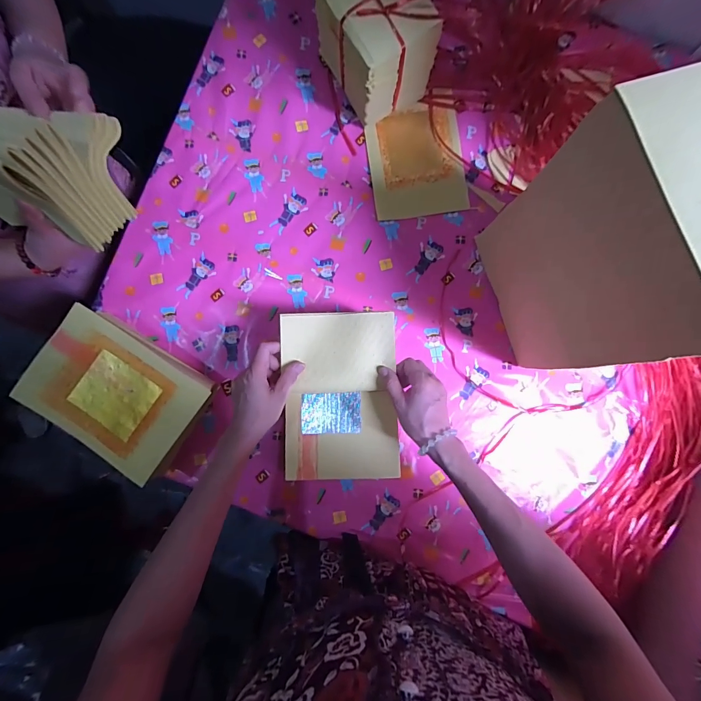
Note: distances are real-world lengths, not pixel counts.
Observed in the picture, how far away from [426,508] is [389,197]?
522 mm

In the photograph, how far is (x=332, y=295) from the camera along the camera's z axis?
61.1cm

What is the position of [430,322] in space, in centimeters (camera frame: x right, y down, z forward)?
(13.5, -4.8, 60.7)

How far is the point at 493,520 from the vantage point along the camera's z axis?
0.390 meters

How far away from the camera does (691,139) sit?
0.927ft

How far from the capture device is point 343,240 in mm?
617

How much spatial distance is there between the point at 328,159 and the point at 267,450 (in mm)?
506

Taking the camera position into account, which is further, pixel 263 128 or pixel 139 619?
pixel 263 128

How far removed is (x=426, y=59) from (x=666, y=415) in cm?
66.5

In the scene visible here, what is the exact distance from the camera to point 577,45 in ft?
2.041

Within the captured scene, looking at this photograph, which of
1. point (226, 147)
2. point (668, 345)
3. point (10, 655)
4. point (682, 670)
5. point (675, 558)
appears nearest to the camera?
point (668, 345)

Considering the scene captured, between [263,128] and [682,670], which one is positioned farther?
[263,128]

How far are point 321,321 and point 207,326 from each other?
22.9cm

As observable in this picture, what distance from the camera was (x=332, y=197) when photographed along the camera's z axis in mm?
621

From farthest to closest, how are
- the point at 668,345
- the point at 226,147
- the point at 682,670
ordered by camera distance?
the point at 226,147 > the point at 682,670 > the point at 668,345

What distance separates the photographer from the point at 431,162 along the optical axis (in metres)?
0.620

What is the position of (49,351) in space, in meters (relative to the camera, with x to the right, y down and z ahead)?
(-0.421, 0.001, 0.505)

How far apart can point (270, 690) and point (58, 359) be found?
19.14 inches

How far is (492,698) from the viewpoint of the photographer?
0.801ft

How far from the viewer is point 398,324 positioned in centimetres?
61.0

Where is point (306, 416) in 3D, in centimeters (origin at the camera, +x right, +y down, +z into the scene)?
(-6.3, 9.5, 51.9)

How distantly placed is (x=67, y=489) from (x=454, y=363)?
1.661 meters

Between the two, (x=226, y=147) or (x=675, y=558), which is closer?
(x=675, y=558)
